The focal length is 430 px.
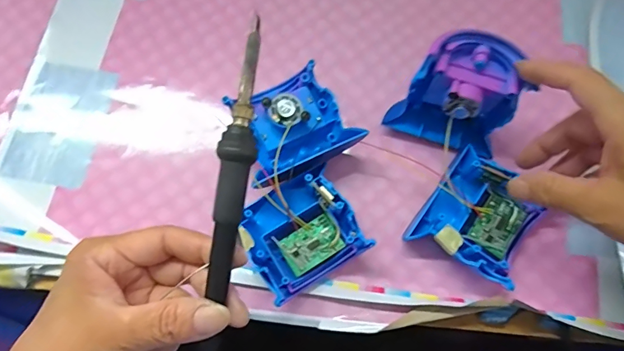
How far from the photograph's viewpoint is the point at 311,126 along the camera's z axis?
34.4cm

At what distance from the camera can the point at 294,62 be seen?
0.393 metres

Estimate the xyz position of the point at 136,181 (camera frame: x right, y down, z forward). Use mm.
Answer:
(-145, 5, 352)

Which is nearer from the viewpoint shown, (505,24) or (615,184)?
(615,184)

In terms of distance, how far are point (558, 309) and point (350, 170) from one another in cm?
18.7

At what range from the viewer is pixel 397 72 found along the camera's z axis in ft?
1.274

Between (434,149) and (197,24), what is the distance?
0.247 meters

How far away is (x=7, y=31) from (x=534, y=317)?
0.516 m

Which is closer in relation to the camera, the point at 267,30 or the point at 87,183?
the point at 87,183

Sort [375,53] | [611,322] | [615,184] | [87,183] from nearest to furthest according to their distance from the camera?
[615,184], [611,322], [87,183], [375,53]

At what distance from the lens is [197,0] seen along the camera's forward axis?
0.408 m

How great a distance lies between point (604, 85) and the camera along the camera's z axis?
244mm

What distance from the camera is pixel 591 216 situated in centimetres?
24.3

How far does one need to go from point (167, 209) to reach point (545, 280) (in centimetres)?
29.9

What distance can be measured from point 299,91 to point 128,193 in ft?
0.536

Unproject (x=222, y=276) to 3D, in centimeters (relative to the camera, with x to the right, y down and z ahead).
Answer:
(-5.0, 5.7, 24.0)

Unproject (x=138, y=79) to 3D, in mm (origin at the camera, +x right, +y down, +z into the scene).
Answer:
(-155, -86, 379)

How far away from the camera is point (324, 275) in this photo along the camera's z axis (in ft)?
1.045

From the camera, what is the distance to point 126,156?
1.173 ft

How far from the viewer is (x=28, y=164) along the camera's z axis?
13.80 inches

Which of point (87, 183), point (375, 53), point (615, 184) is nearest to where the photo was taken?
point (615, 184)

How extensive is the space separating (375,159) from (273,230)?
0.110 m

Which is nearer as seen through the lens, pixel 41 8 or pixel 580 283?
pixel 580 283
